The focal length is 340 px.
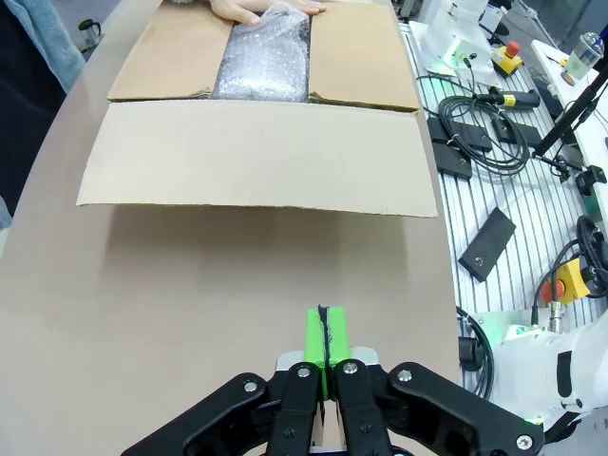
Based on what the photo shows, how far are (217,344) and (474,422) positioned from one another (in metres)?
0.30

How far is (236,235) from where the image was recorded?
1.268ft

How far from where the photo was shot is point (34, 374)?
0.29 meters

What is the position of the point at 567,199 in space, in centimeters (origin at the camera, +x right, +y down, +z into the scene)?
(63.8, -7.7, 65.1)

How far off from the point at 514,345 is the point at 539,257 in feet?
0.79

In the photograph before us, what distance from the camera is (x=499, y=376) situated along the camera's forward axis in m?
0.43

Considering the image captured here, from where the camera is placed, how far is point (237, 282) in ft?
1.20

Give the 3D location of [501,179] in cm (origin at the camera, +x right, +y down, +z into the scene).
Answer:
(42.5, -11.3, 64.8)

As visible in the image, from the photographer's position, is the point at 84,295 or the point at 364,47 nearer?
the point at 84,295

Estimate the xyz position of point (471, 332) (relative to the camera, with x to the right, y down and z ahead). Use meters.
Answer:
(0.273, 0.163, 0.493)

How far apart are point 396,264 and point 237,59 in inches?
12.84

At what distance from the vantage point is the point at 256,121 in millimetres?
326

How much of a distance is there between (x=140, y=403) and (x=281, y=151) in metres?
0.29

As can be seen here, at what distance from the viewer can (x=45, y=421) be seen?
0.891 feet

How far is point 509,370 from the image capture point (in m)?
0.41

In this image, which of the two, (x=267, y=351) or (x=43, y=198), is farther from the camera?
(x=43, y=198)

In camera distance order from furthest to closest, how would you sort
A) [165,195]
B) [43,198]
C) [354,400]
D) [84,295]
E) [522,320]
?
[522,320], [43,198], [84,295], [165,195], [354,400]

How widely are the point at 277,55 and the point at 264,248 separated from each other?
0.823 feet

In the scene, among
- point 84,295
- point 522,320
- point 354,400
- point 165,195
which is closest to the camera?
point 354,400

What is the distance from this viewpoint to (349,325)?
0.36 m

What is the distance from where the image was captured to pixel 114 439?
0.28m

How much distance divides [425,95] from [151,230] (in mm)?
658

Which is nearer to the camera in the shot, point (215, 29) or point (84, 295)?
point (84, 295)
